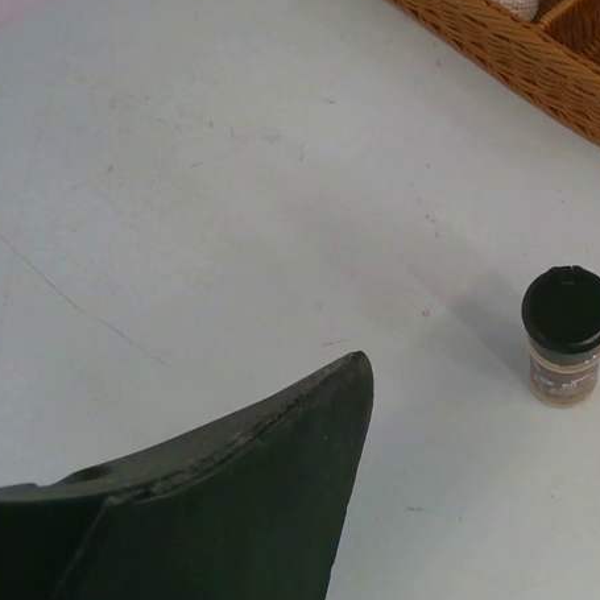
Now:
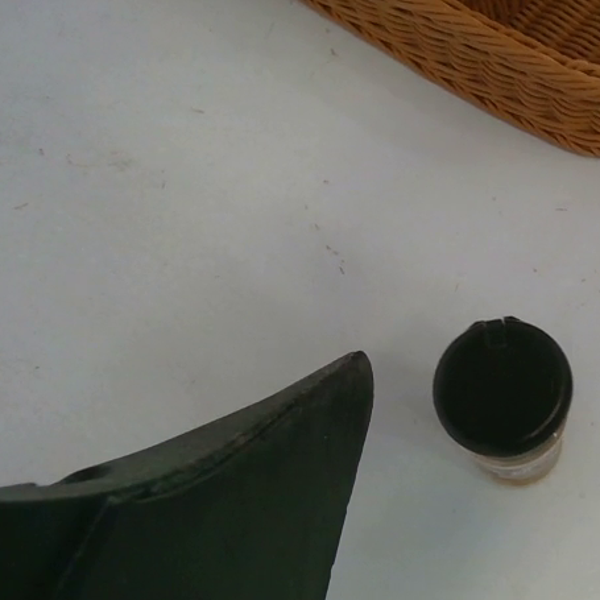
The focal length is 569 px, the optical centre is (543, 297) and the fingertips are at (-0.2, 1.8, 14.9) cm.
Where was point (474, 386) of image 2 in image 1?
[550, 306]
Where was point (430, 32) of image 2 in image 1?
[521, 55]
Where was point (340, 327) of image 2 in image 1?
[431, 277]
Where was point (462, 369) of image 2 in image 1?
[543, 294]
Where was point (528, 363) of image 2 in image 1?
[587, 295]
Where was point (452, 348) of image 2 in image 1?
[536, 280]
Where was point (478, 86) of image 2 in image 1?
[553, 100]
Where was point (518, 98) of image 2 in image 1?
[585, 112]
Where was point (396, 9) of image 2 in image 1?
[496, 36]
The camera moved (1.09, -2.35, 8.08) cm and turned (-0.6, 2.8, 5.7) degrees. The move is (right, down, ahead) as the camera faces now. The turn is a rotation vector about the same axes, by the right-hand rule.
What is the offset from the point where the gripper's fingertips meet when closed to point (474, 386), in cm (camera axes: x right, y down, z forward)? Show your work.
Match in image 1: (550, 306)
Lens distortion: small
Corrected for the turn = (550, 306) rotated by (0.6, -2.8, -5.7) degrees = (523, 301)
Parallax in y = 301 − 386 = -85 px
Pixels from centre = 301 − 297 = 4 px
Depth = (focal length × move down − pixels from centre × move ahead) / parallax = (569 × (-2.35) − 4 × 8.08) / (-85) = (-1337.15 − 32.32) / (-85) = -1369.47 / (-85) = 16.1 cm
Right of the camera = (x − centre x) × depth / focal length = (474 − 543) × 16.1 / 569 = -2.0 cm
Down from the camera = (y − centre y) × depth / focal length = (386 − 297) × 16.1 / 569 = 2.5 cm
Offset = (right, down, depth) − fingertips = (-2.0, 2.5, 16.1) − (-0.2, 1.8, 14.9) = (-1.8, 0.7, 1.2) cm
Between the fingers? maybe
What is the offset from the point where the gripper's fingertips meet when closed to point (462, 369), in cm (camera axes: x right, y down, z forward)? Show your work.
Match in image 1: (543, 294)
Lens distortion: small
Corrected for the turn = (543, 294) rotated by (0.6, -2.8, -5.7) degrees = (515, 289)
Parallax in y = 289 − 369 = -80 px
Pixels from centre = 289 − 297 = -8 px
Depth = (focal length × move down − pixels from centre × move ahead) / parallax = (569 × (-2.35) − (-8) × 8.08) / (-80) = (-1337.15 − (-64.64)) / (-80) = -1272.51 / (-80) = 15.9 cm
Right of the camera = (x − centre x) × depth / focal length = (462 − 543) × 15.9 / 569 = -2.3 cm
Down from the camera = (y − centre y) × depth / focal length = (369 − 297) × 15.9 / 569 = 2.0 cm
Offset = (right, down, depth) − fingertips = (-2.3, 2.0, 15.9) − (-0.2, 1.8, 14.9) = (-2.1, 0.2, 1.0) cm
Between the fingers? maybe
